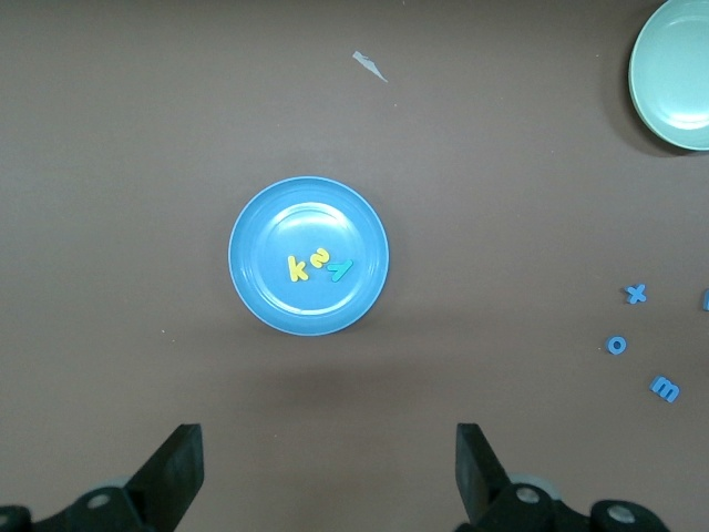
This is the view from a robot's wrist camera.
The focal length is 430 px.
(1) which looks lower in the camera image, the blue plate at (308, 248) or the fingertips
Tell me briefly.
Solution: The fingertips are lower in the camera image.
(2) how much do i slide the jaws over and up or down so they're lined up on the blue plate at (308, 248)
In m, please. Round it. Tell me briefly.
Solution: Slide 0.05 m to the left and 0.06 m up.
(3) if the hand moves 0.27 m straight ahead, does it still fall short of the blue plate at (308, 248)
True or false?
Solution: True
